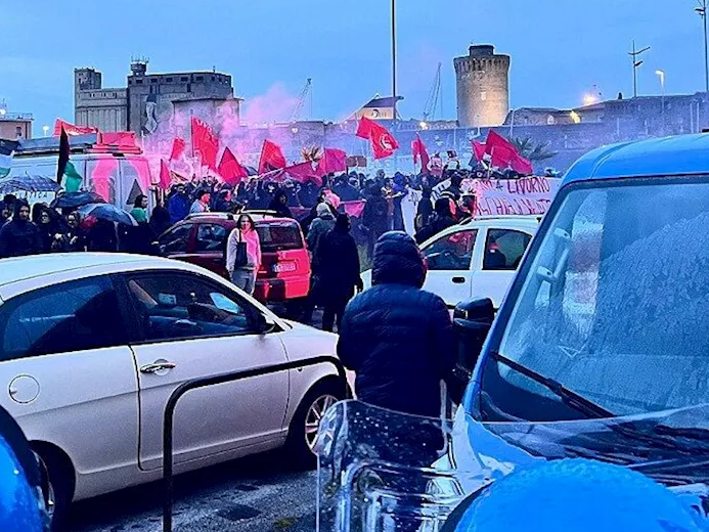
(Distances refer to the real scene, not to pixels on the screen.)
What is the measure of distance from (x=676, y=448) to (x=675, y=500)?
3.55 feet

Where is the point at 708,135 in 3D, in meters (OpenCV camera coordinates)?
(1.17, -0.43, 3.69)

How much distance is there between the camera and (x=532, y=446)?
2.55 metres

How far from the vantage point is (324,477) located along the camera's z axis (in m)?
2.49

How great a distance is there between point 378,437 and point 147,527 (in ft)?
14.4

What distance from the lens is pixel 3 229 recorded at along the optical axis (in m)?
15.3

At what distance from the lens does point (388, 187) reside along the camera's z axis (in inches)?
1137

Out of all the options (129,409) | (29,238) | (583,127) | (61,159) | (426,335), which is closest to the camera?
(426,335)

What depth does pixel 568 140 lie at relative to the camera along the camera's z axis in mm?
60861

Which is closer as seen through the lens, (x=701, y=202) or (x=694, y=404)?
(x=694, y=404)

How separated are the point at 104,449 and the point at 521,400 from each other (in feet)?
13.0

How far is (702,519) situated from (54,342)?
18.6 feet

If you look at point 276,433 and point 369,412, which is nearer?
point 369,412

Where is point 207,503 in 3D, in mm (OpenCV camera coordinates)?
(-978, 1581, 7087)

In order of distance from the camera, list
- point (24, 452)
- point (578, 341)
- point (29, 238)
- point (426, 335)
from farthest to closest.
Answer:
point (29, 238) → point (426, 335) → point (578, 341) → point (24, 452)

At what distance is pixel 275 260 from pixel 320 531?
13.6 m

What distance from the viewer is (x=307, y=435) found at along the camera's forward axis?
786 centimetres

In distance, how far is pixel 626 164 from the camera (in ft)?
12.0

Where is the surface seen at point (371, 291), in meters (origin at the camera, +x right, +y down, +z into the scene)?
(0.09, 0.13, 5.73)

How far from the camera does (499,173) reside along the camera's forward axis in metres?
26.9

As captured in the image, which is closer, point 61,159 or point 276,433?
point 276,433

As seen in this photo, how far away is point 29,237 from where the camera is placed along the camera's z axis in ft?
50.1

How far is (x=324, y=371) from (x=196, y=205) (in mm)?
14746
